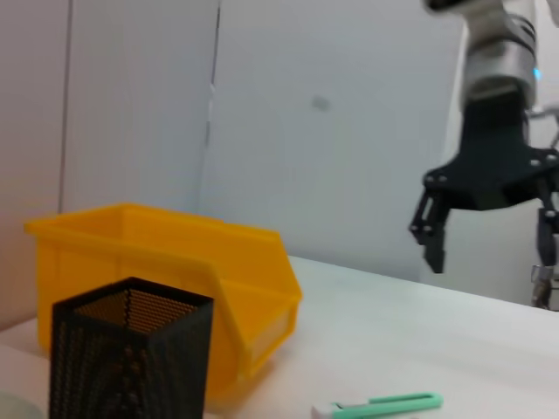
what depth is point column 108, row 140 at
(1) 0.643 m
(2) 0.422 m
1
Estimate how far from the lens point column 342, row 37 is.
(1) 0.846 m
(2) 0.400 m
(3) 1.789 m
1
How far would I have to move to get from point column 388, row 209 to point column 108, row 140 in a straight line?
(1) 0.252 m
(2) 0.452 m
2
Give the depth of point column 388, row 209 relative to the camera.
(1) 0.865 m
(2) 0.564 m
1
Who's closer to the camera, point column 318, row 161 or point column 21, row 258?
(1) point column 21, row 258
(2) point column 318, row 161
1
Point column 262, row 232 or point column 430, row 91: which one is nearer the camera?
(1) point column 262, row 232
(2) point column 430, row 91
1
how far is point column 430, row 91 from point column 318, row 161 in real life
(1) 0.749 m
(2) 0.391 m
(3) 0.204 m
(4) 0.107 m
3
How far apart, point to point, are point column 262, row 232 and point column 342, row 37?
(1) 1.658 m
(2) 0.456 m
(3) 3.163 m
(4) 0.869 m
2
